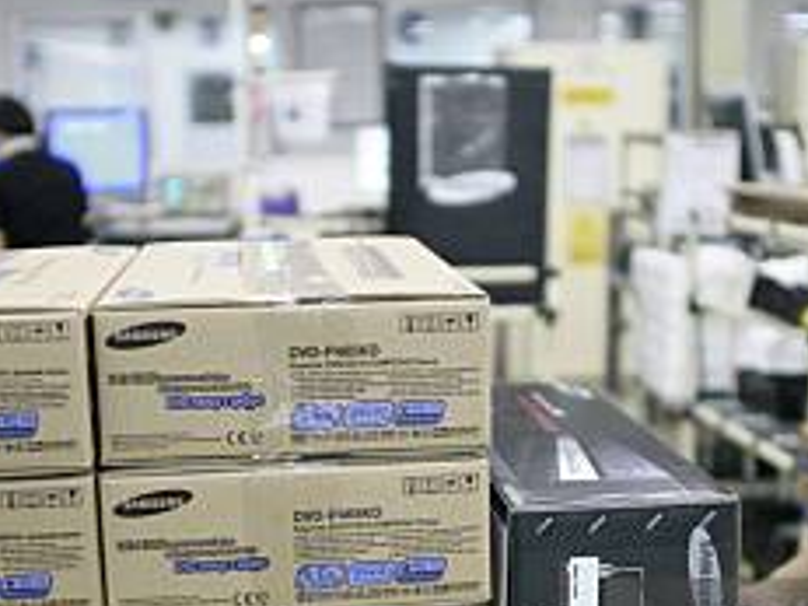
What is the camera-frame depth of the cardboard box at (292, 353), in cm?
119.4
